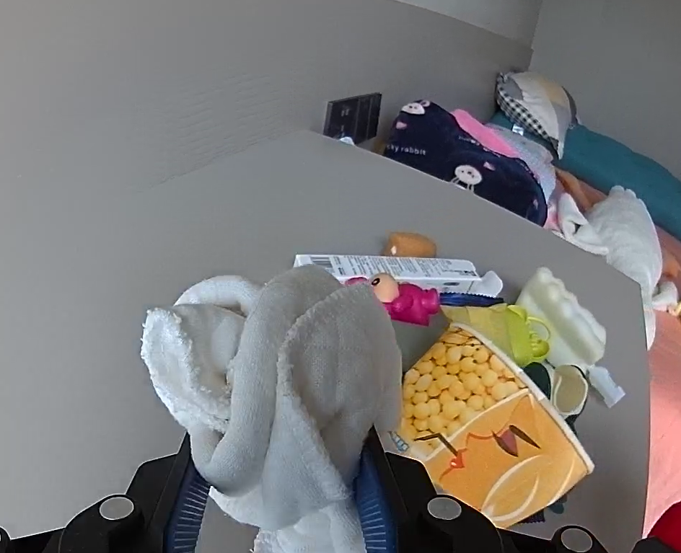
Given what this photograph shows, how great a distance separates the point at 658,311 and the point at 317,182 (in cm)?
105.5

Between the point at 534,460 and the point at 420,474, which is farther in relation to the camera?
the point at 534,460

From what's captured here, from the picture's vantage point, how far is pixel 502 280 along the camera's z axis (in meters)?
0.385

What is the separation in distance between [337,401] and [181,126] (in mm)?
387

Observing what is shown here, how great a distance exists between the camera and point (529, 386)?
0.177m

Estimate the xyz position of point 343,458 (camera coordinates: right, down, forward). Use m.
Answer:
(0.001, 0.040, 0.094)

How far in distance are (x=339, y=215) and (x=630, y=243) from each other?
3.123ft

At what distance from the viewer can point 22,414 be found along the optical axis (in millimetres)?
185

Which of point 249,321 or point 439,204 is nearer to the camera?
point 249,321

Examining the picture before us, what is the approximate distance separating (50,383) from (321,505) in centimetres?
19.7

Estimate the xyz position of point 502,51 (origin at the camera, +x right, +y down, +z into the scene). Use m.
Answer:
(0.688, -0.937, 1.593)

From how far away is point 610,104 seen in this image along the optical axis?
2.356 metres

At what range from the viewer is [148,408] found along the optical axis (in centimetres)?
21.2

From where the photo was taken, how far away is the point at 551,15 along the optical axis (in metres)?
2.255

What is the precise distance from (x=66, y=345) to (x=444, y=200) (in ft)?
1.343

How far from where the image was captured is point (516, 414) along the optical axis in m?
0.175

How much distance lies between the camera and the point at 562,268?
432mm

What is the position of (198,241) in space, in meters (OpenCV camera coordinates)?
(-0.112, -0.029, 0.342)

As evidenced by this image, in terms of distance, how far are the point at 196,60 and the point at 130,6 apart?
0.100 meters

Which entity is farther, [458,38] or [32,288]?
[458,38]

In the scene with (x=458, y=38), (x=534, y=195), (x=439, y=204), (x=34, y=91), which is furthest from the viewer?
(x=458, y=38)

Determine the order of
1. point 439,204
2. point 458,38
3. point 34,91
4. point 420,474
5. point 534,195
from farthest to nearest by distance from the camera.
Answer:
point 458,38 → point 534,195 → point 439,204 → point 34,91 → point 420,474

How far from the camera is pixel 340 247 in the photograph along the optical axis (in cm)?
37.4
